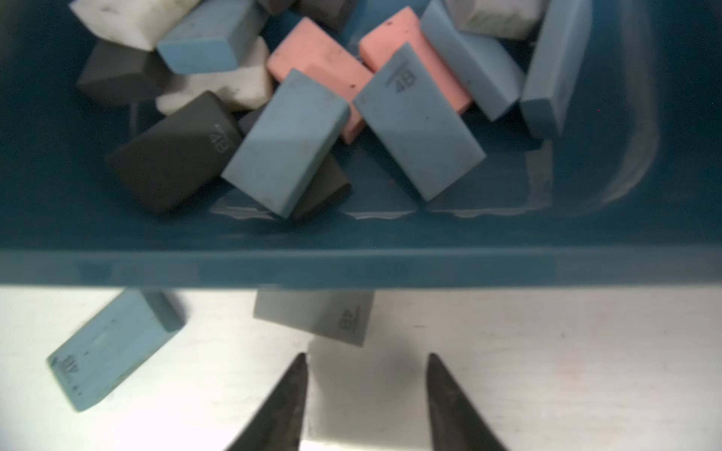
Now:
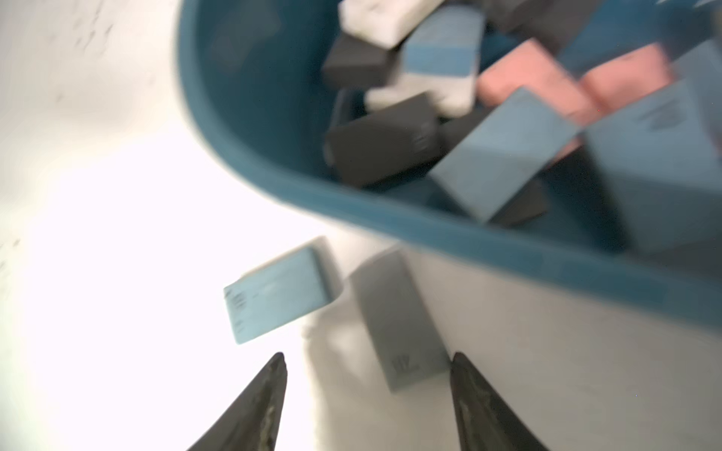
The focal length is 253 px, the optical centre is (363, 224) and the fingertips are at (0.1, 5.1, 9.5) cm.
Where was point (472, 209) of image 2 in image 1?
[265, 205]
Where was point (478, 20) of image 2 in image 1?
[244, 4]
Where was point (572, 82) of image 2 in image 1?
[350, 54]
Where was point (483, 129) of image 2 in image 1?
[264, 120]
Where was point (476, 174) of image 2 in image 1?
[264, 167]
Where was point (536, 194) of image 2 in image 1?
[334, 169]
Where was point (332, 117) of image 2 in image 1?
[131, 135]
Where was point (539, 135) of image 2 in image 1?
[314, 114]
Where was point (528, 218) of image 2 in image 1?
[331, 193]
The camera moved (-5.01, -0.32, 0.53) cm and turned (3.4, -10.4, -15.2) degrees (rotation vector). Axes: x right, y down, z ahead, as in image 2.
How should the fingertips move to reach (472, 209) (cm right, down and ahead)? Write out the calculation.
Same point in image 1: (265, 205)
Lens distortion: small
Corrected for the turn = (265, 205) rotated by (-3.4, 10.4, 15.2) degrees = (321, 203)
Disparity in x = 321 - 472 = -151 px
Pixels from centre = 321 - 363 = -42 px
Depth = (focal length · move right - pixels from centre · move ahead) / disparity = (253 · (-5.01) - (-42) · 0.53) / (-151) = (-1267.53 - (-22.26)) / (-151) = -1245.27 / (-151) = 8.2 cm
Right of the camera = (x - centre x) · depth / focal length = (472 - 363) · 8.2 / 253 = 3.5 cm
Down from the camera = (y - centre y) · depth / focal length = (209 - 224) · 8.2 / 253 = -0.5 cm
From the fingertips = (right, down, depth) - fingertips = (3.5, -0.5, 8.2) - (0.1, 5.1, 9.5) = (3.4, -5.6, -1.3) cm
Between the fingers? no
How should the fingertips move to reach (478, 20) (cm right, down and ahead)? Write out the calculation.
Same point in image 1: (244, 4)
Lens distortion: small
Corrected for the turn = (244, 4) rotated by (-3.4, 10.4, 15.2) degrees = (353, 22)
Disparity in x = 353 - 478 = -125 px
Pixels from centre = 353 - 363 = -10 px
Depth = (focal length · move right - pixels from centre · move ahead) / disparity = (253 · (-5.01) - (-10) · 0.53) / (-125) = (-1267.53 - (-5.3)) / (-125) = -1262.23 / (-125) = 10.1 cm
Right of the camera ≈ 4.6 cm
Down from the camera ≈ -7.6 cm
From the fingertips = (right, down, depth) - fingertips = (4.6, -7.6, 10.1) - (0.1, 5.1, 9.5) = (4.5, -12.7, 0.6) cm
Between the fingers? no
